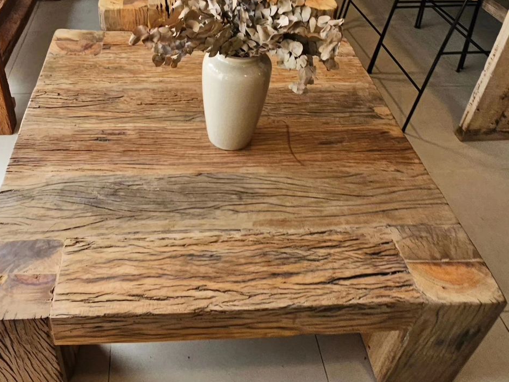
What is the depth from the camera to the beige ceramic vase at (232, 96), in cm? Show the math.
Edge pixels: (235, 57), (235, 150)
Actual size parallel to the image plane ≈ 21.2 cm
Size in pixels = 150 - 57 = 93 px
Focal length ≈ 510 px
Distance from the camera = focal length × actual size / size in pixels = 510 × 21.2 / 93 = 116.3 cm
